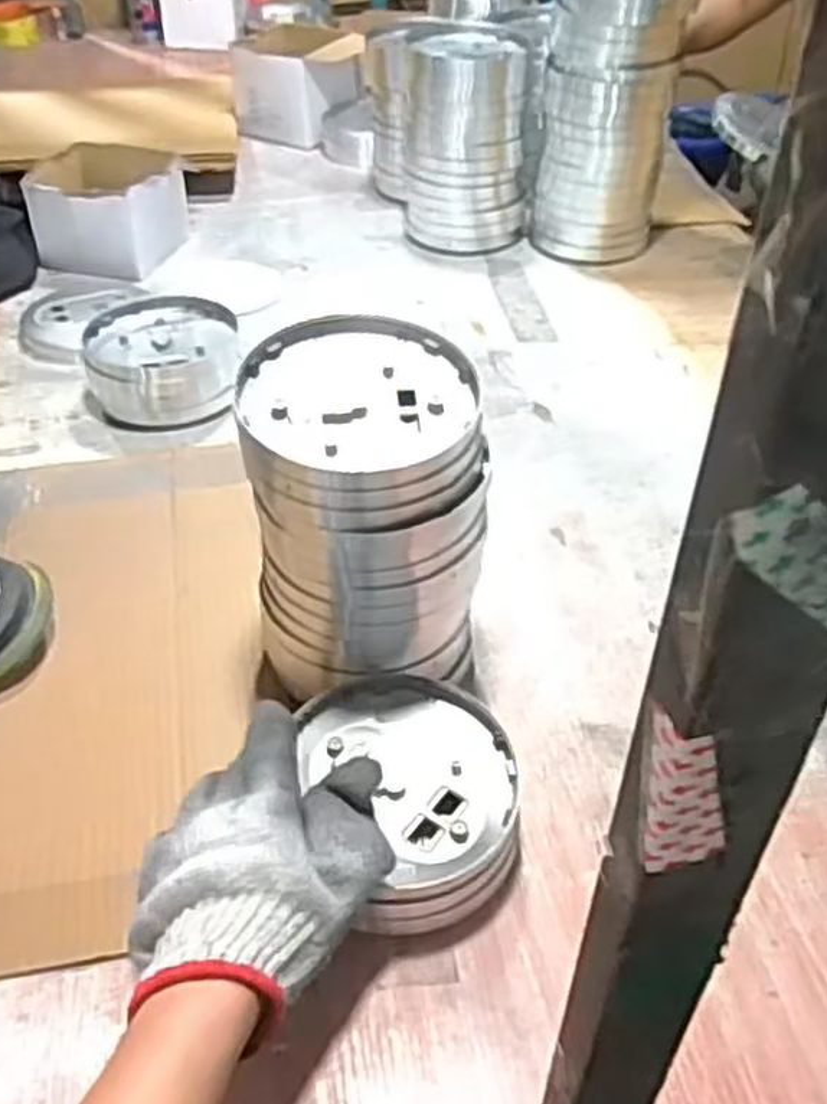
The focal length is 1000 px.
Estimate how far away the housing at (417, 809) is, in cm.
56.6
